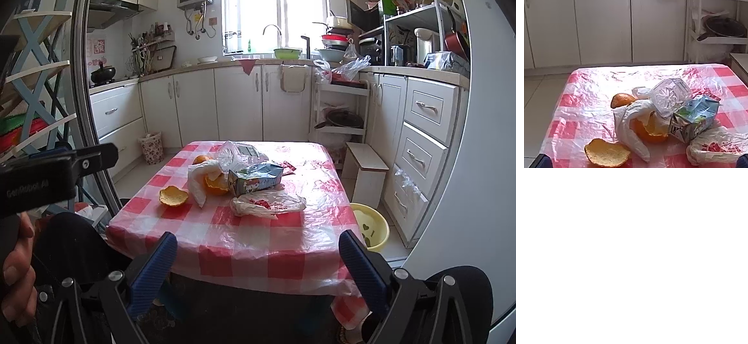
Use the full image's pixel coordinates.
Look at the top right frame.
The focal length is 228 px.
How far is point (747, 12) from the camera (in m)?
1.280
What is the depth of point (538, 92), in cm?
141.1
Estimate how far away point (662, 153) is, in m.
0.394
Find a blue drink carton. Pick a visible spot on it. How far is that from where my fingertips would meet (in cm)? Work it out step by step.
Where the fingertips would meet: at (642, 151), depth ≈ 13.1 cm
Blue drink carton: at (694, 119), depth ≈ 39.7 cm
Forward = object depth - fingertip depth = 39.7 - 13.1 = 26.6 cm
Right of the fingertips ≈ 9.2 cm
Down from the fingertips ≈ 1.4 cm
Straight-line distance = √(forward² + right² + down²) = √(26.6² + 9.2² + 1.4²) = 28.2 cm
